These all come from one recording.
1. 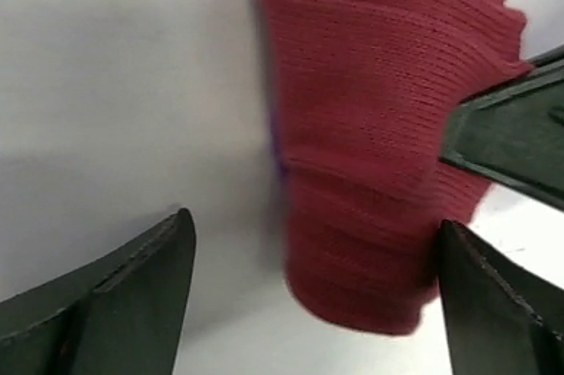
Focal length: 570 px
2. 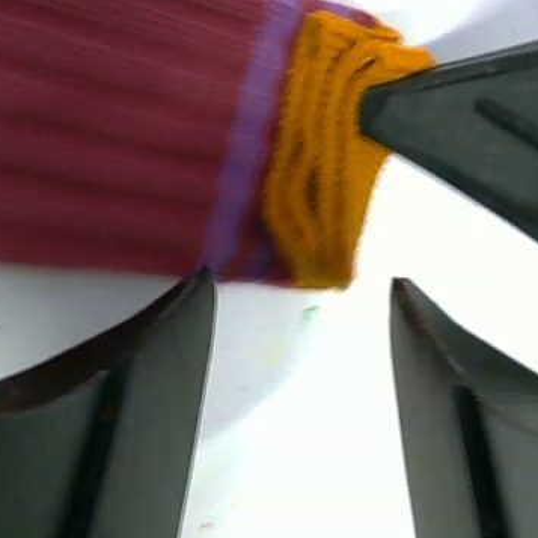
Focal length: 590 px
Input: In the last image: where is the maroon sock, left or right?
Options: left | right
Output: left
